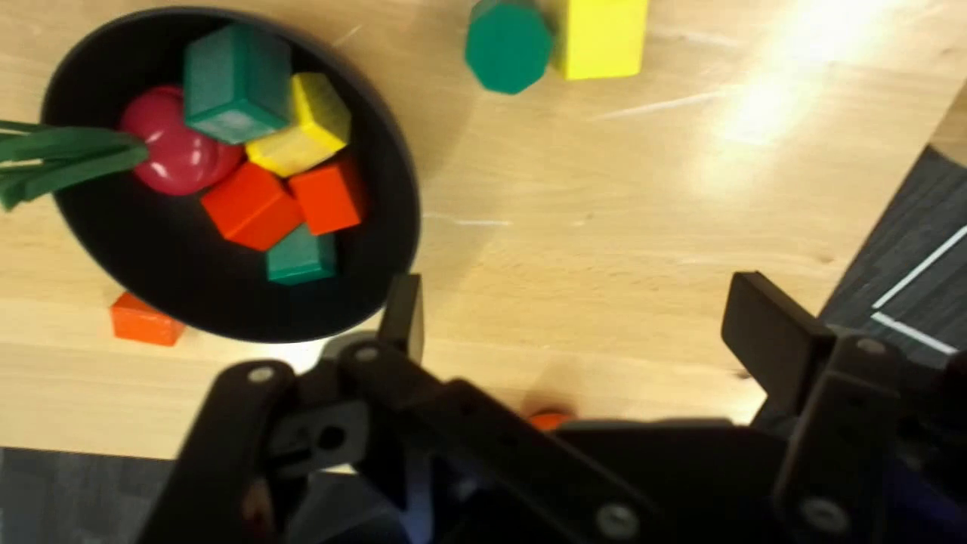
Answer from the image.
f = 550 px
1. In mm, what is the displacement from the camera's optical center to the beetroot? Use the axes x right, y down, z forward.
(-144, -58, 253)
